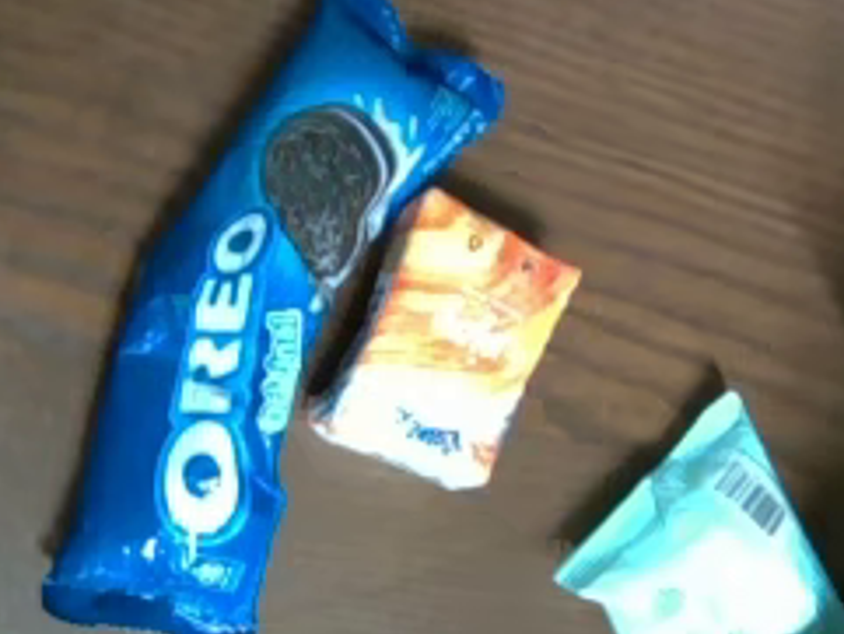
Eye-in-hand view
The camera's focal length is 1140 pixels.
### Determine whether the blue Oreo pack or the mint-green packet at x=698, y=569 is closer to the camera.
the blue Oreo pack

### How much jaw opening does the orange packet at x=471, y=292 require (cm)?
5 centimetres

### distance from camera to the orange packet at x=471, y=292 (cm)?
32 centimetres

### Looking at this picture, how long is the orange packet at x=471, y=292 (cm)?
7 centimetres

